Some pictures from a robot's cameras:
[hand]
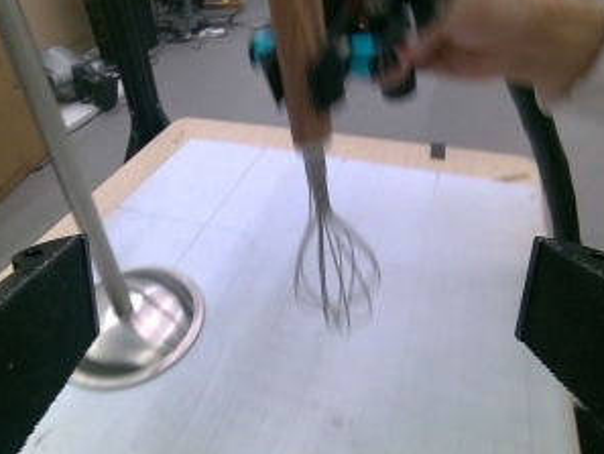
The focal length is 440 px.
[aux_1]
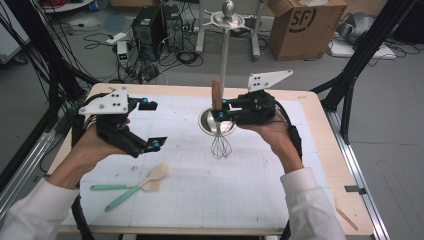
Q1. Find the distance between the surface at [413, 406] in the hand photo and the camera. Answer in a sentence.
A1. The distance between the lens and the surface at [413, 406] in the hand photo is 13.9 inches.

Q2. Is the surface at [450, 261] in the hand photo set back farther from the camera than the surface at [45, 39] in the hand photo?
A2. no

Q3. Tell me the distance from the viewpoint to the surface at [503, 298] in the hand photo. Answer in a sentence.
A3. Seen from the camera, the surface at [503, 298] in the hand photo lies at a depth of 17.3 inches.

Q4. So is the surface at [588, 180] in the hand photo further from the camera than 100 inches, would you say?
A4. no

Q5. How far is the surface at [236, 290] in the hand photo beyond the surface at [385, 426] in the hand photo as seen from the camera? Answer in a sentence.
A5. The distance from the camera to the surface at [236, 290] in the hand photo exceeds that to the surface at [385, 426] in the hand photo by 4.2 inches.

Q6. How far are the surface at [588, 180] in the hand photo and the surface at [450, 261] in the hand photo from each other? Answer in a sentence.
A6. The direct distance between the surface at [588, 180] in the hand photo and the surface at [450, 261] in the hand photo works out to 59.0 inches.

